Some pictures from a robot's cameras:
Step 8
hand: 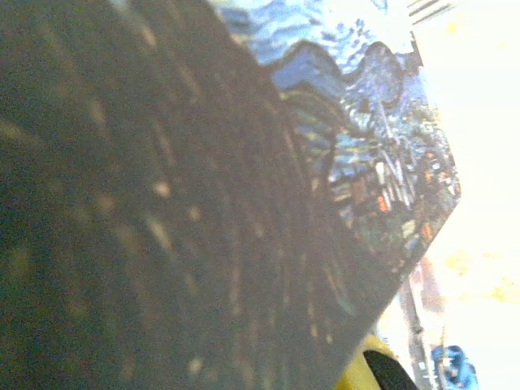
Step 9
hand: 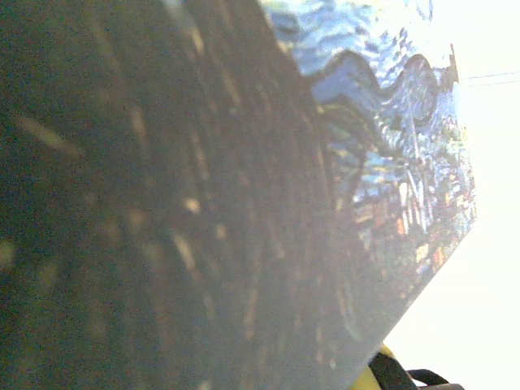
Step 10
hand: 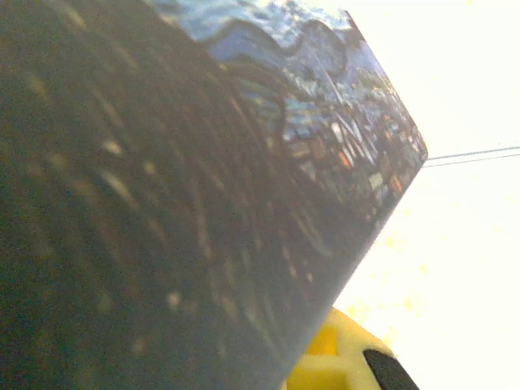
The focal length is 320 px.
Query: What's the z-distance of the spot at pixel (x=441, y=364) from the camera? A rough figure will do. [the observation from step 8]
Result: Approximately 0.42 m.
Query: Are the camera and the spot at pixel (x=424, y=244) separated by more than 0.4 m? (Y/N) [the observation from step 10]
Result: Y
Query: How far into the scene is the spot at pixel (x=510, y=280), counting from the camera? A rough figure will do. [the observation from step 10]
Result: The camera is 0.69 m from the spot at pixel (x=510, y=280).
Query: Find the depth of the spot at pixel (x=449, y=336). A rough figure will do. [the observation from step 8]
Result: Roughly 0.54 m.
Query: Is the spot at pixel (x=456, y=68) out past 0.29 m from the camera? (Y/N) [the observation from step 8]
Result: Y
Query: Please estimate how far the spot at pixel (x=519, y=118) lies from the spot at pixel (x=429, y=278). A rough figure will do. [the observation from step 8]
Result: Straight line: 0.32 m.
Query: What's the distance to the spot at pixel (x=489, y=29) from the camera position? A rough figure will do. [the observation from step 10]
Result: Its depth is about 0.51 m.
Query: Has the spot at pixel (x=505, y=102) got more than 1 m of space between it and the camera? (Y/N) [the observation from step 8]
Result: N
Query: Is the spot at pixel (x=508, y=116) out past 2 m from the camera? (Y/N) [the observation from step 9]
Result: N
